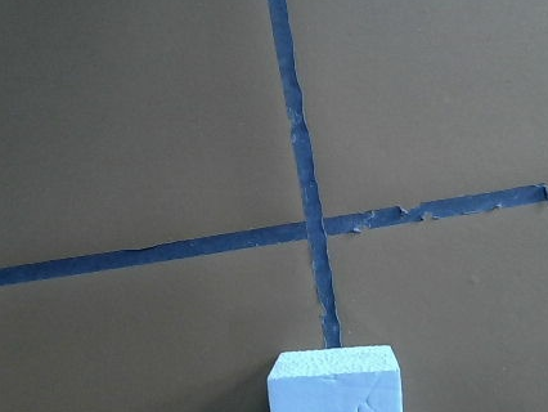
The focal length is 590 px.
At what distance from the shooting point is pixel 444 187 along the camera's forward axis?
1.042ft

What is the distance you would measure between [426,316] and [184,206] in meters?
0.145

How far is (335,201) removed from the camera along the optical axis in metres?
0.323

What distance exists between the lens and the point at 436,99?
1.050ft

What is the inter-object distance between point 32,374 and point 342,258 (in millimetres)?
183

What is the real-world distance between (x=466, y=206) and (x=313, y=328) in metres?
0.106

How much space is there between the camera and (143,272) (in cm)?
33.2

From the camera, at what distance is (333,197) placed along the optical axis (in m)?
0.323

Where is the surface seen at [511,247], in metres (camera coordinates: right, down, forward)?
(0.127, 0.022, 0.312)

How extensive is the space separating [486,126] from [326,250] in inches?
4.32

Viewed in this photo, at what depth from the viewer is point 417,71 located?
1.056 feet

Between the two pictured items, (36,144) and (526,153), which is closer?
(526,153)

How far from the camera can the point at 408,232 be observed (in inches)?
12.53

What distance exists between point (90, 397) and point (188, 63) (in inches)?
7.54

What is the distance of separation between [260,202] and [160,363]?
104 mm

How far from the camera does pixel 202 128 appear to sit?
0.332 metres

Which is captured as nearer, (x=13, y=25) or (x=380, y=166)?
(x=380, y=166)

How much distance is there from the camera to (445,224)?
31.6cm

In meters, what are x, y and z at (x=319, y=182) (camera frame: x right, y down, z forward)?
(0.025, -0.013, 0.324)

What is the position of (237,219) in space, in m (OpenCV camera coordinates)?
(-0.020, 0.007, 0.328)
